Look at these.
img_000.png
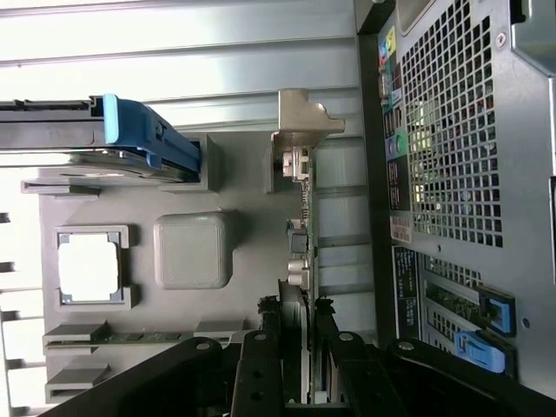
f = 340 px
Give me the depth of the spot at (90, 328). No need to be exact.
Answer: 10 in
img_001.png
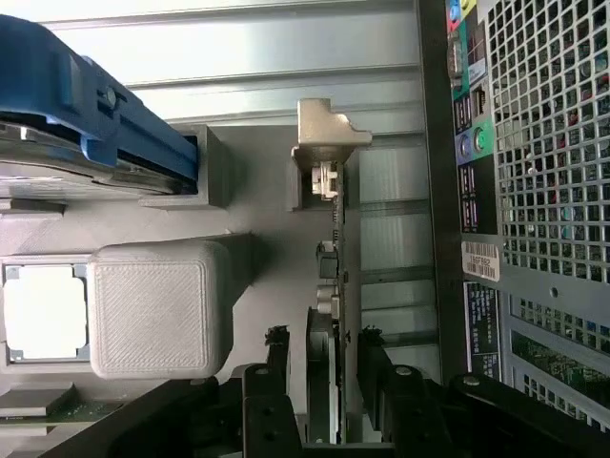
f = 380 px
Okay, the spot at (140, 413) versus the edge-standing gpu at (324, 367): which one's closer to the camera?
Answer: the spot at (140, 413)
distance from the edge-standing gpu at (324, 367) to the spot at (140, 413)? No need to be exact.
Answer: 3 in
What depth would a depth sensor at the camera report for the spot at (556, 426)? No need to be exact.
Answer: 3 in
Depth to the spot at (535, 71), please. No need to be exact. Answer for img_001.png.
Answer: 5 in
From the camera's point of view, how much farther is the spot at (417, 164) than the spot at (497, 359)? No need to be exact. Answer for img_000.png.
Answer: 3 in
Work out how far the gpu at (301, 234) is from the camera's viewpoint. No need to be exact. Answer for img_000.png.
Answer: 6 in
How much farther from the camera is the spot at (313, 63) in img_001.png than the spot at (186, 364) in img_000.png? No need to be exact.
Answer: 5 in
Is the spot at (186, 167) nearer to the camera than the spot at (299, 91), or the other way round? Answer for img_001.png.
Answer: the spot at (186, 167)
